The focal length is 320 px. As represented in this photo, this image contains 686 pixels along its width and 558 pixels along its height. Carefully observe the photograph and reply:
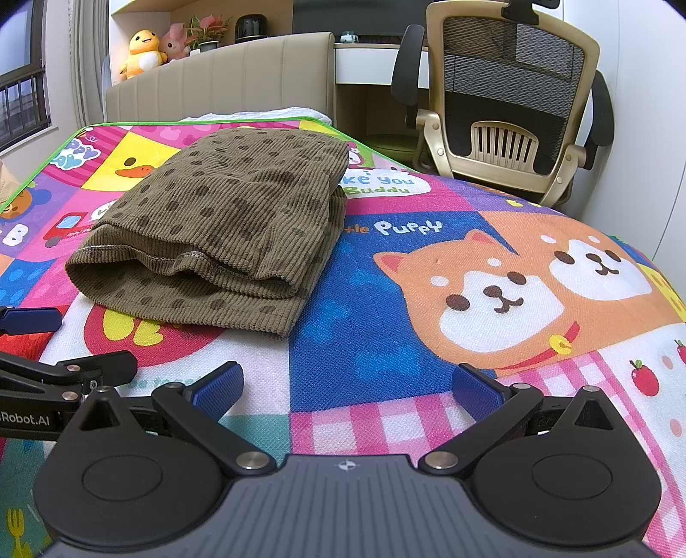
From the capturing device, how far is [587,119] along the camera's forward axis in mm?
615

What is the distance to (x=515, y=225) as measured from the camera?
284 millimetres

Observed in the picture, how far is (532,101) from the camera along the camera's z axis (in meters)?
0.620

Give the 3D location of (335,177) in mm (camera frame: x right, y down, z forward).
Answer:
(-10, -90, 239)

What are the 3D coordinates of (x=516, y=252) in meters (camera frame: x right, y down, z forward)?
(0.142, -0.033, 0.243)

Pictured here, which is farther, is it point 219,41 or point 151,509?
point 219,41

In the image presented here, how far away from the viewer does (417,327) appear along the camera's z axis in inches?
6.91

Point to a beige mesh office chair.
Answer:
(506, 99)

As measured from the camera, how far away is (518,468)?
4.9 cm

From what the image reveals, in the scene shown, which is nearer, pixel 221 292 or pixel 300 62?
pixel 221 292

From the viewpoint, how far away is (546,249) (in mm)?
250

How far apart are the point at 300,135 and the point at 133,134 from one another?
472mm

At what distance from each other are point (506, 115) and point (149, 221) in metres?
0.849

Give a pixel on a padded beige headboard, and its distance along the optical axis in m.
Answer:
(223, 77), 1.058 m

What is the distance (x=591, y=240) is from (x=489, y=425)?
324 millimetres

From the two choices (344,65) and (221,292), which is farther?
(344,65)

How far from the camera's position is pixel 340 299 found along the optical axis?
19.3cm

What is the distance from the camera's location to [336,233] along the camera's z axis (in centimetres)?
24.0

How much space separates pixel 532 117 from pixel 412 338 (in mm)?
820
